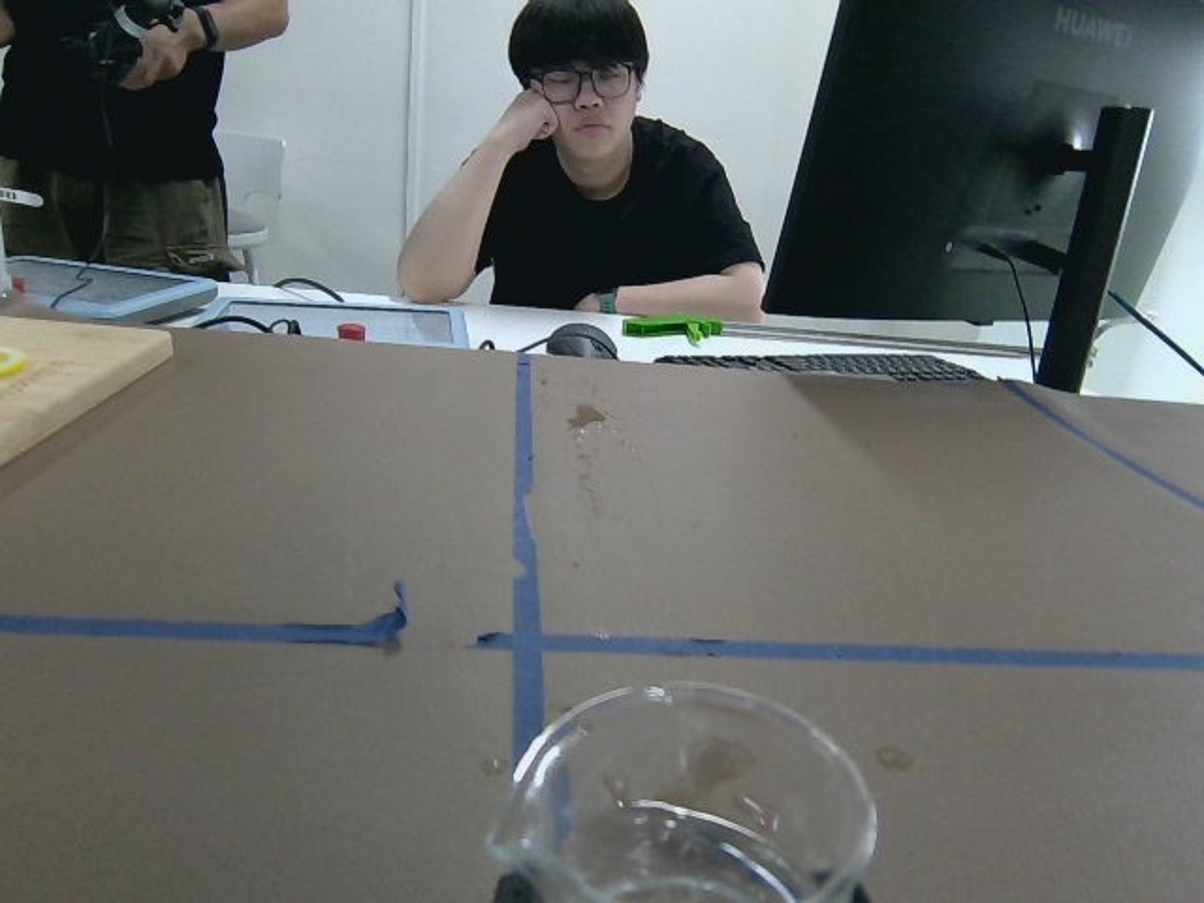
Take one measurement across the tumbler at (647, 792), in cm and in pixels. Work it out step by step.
Actual size ≈ 10.2 cm
Edges: (512, 792), (870, 792)
Size in the image = 870 - 512 = 358 px
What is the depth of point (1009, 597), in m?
0.38
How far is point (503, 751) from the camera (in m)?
0.26
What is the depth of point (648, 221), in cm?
138.4
